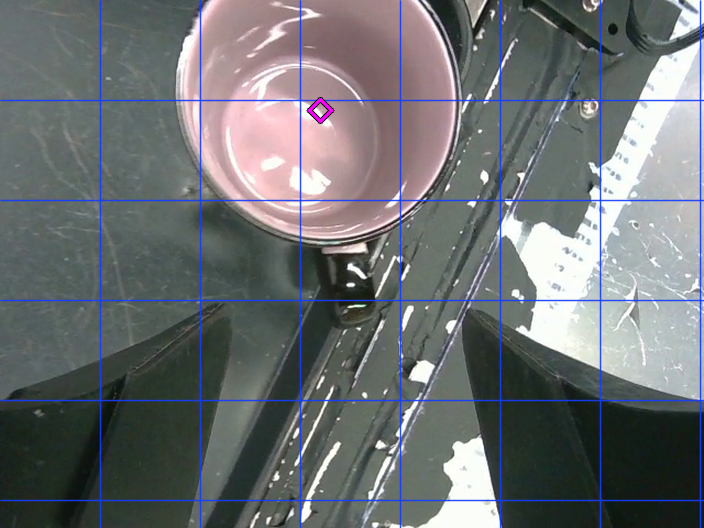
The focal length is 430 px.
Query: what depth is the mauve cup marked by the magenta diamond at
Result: 19.4 centimeters
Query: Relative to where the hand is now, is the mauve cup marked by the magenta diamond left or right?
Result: Left
